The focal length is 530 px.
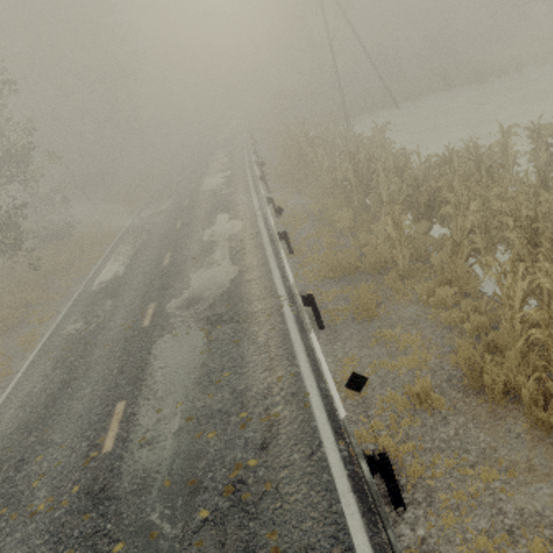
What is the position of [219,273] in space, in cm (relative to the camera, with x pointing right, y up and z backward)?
(-170, 9, -1583)

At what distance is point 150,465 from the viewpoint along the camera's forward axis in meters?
8.25

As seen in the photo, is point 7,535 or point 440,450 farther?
point 7,535

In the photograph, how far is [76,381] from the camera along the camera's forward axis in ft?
39.9

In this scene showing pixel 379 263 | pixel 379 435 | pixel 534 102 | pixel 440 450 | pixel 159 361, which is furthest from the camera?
pixel 534 102

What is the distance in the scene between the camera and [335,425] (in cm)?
781

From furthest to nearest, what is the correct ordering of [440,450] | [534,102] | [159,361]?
[534,102], [159,361], [440,450]

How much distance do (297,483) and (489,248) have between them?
6806 mm

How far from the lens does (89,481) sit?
27.6 ft

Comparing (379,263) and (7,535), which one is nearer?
(7,535)

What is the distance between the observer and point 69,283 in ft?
72.9

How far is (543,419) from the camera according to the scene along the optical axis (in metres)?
6.36

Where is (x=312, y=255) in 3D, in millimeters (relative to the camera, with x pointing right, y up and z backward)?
(1067, 614, -15213)

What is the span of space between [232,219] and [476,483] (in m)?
16.9

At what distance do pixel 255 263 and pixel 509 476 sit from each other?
416 inches

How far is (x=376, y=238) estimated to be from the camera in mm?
14115

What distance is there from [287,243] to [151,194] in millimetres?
23971

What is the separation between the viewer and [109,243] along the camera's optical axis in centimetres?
2645

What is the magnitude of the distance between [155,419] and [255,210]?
13.7 meters

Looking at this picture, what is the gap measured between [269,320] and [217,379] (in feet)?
7.21

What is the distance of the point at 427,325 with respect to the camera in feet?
31.6

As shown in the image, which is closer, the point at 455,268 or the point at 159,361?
the point at 455,268

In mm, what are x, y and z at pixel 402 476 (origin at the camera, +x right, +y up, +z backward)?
(1609, -2540, -6592)
